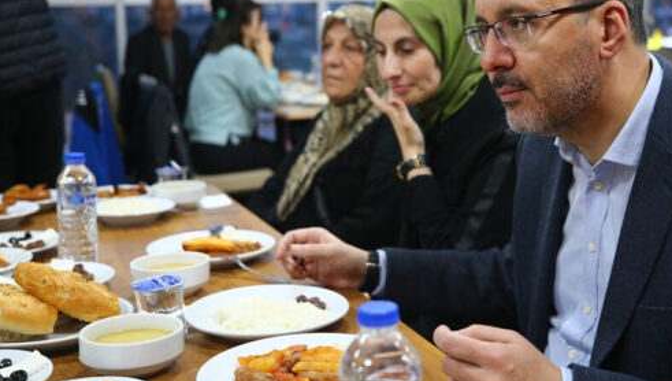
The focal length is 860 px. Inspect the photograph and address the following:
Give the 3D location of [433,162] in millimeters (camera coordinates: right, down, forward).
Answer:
(273, -79, 2390)

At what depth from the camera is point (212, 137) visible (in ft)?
16.8

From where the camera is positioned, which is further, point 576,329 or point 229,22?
point 229,22

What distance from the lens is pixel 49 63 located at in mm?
3475

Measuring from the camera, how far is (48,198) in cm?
268

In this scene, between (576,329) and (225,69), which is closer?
(576,329)

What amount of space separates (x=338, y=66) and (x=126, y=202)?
2.81 feet

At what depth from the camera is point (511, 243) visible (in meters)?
1.74

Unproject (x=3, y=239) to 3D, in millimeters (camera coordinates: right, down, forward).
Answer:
(-819, 120, 2178)

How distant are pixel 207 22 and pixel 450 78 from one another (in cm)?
540

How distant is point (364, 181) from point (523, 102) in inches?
54.3

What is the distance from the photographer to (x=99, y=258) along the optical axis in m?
2.05

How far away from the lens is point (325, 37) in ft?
9.79

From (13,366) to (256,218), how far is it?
122cm

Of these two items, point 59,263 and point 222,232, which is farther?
point 222,232

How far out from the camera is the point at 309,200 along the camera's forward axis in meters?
2.91

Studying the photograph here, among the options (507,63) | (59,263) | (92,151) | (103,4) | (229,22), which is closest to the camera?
(507,63)

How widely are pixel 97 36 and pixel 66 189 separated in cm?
544

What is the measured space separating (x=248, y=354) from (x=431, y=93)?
124cm

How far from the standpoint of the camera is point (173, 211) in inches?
101

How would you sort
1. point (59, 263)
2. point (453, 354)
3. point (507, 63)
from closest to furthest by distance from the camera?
point (453, 354)
point (507, 63)
point (59, 263)

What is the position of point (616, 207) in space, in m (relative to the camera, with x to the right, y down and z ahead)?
(0.47, 0.03, 1.41)

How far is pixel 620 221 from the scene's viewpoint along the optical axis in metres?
1.40
